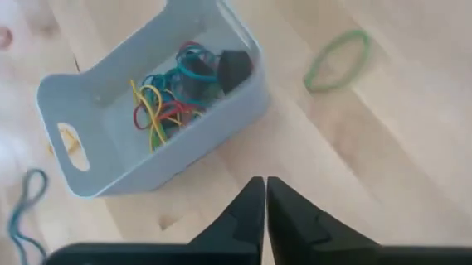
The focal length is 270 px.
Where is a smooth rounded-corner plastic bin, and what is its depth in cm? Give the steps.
Pixel: (85, 99)
Edges: (119, 45), (192, 161)
Span in the image = sqrt((192 - 119)^2 + (161 - 45)^2) = 137 px
True span ≈ 14.0 cm
Depth = focal length * true span / span in the image = 270 * 14.0 / 137 = 27.6 cm
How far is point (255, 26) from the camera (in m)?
0.295
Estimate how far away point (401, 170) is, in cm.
22.9
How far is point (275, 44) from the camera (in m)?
0.284
